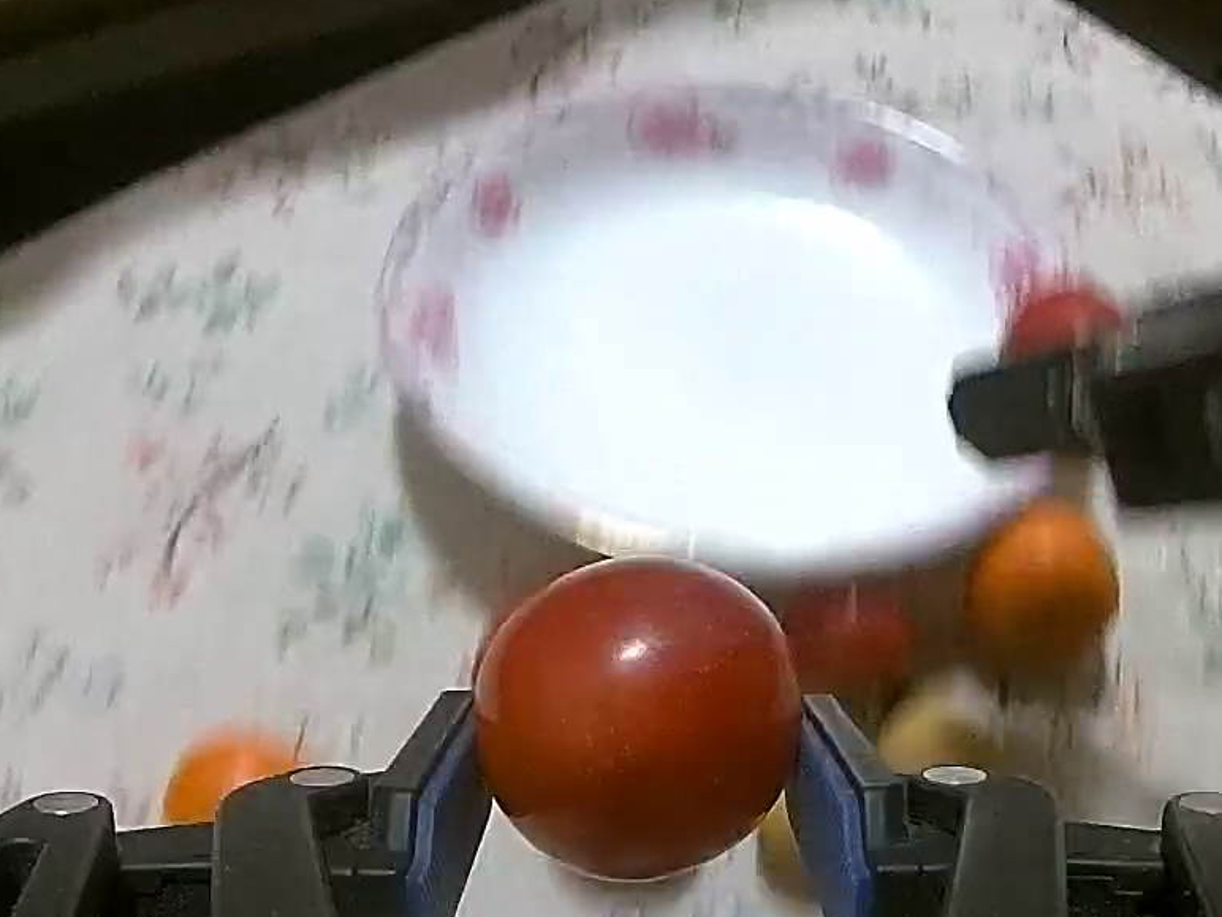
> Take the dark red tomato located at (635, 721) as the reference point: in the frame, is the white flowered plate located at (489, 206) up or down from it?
up
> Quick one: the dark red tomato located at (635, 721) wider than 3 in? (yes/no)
No
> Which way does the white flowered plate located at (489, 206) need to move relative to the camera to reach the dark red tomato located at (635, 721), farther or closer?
closer
